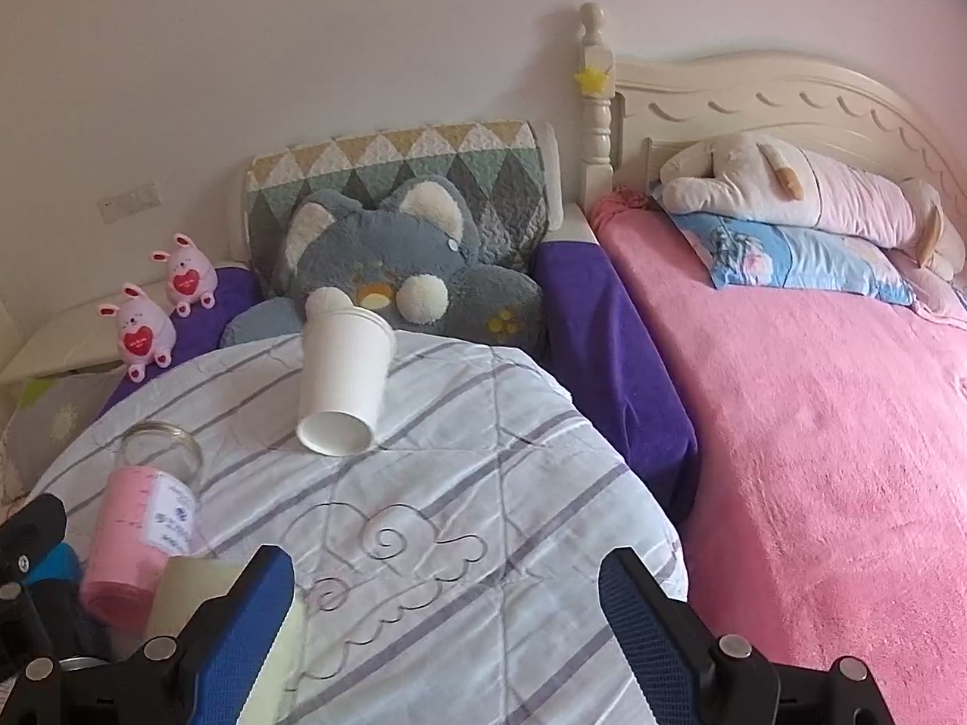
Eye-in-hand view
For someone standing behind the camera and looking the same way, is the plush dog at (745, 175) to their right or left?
Right
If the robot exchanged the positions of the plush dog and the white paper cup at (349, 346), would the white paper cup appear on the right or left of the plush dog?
Right
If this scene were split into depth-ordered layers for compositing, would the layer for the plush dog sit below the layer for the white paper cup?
Yes
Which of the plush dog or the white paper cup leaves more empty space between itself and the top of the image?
The white paper cup
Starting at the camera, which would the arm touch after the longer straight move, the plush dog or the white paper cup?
The plush dog
